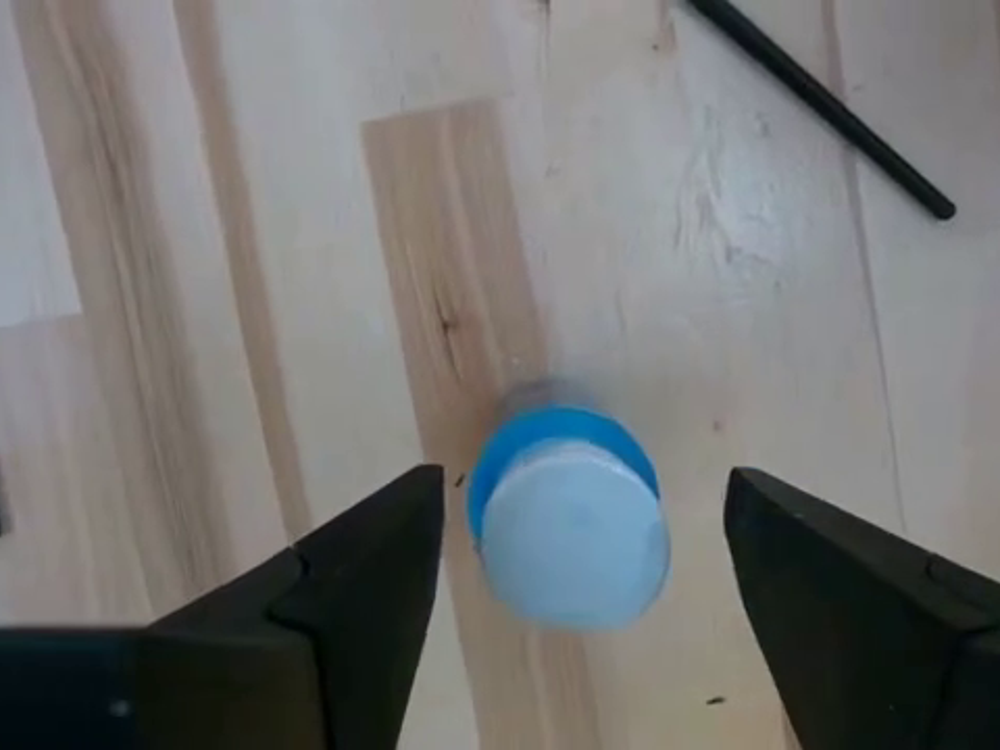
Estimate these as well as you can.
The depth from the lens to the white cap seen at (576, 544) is 0.107 m.
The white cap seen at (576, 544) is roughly 0.030 m across.
